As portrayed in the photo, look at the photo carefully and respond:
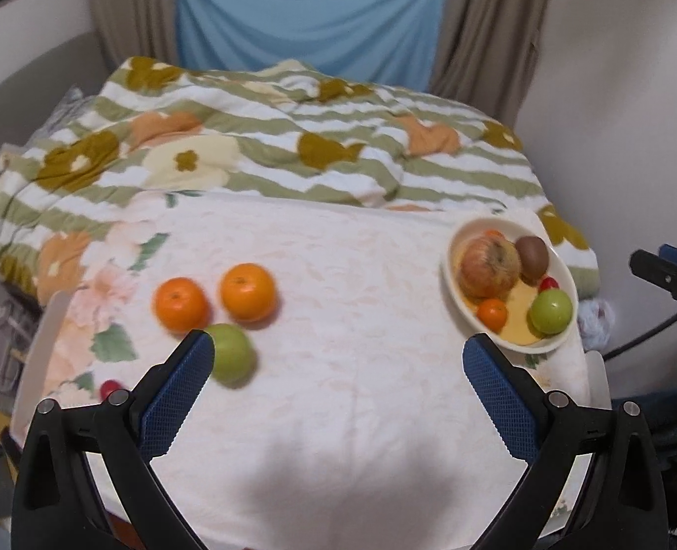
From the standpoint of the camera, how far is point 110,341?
10.34 inches

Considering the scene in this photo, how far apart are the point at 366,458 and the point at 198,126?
94.3 cm

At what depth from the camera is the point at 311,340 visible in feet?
0.970

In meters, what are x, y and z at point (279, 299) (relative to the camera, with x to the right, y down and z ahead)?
(-0.062, 0.026, 0.319)

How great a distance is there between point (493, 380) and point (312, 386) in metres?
0.211

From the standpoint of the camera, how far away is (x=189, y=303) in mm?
262

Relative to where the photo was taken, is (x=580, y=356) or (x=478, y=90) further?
(x=478, y=90)

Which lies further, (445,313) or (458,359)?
(445,313)

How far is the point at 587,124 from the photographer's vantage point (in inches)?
26.20

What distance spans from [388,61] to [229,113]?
2.968 feet

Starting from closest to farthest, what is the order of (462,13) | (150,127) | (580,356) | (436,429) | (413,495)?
(413,495) → (436,429) → (580,356) → (150,127) → (462,13)

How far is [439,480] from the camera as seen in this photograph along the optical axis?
22.1cm

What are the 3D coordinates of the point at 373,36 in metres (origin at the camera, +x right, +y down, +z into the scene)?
(0.167, -1.123, 1.112)

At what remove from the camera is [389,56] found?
119.6cm

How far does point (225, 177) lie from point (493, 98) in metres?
1.303

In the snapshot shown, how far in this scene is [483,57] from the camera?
39.89 inches

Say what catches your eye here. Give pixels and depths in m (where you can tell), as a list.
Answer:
- pale floral cloth (342,414): 0.257 m
- green apple (233,355): 0.239 m
- striped flowered quilt (292,142): 0.731 m
- cherry tomato (108,388)

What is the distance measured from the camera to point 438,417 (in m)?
0.259
